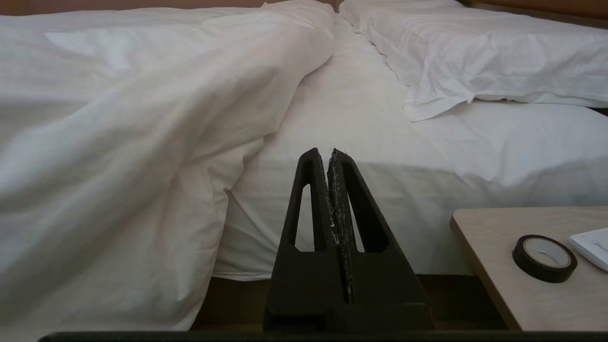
Ranking the spot at (x=392, y=163) and the pale wooden bedside table located at (x=494, y=285) by distance from the camera, which comes out farther? Answer: the spot at (x=392, y=163)
Is the spot at (x=530, y=66) more distant from the camera than 0.9 m? Return a boolean. Answer: false
What distance separates the spot at (x=545, y=115) from the camera? Answer: 0.513 m
what is distance of the spot at (x=407, y=219) to the camera Answer: 0.482 m
what depth is the spot at (x=417, y=87) at Answer: 0.566 m
